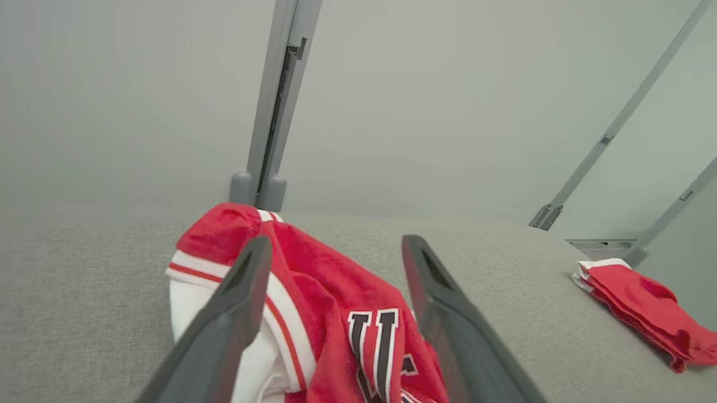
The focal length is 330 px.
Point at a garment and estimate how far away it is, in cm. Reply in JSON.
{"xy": [358, 380], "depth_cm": 17.8}
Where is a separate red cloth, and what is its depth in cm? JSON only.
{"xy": [638, 298], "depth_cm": 40.8}
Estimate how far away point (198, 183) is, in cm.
65.6
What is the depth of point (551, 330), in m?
0.341
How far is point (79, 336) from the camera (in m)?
0.191
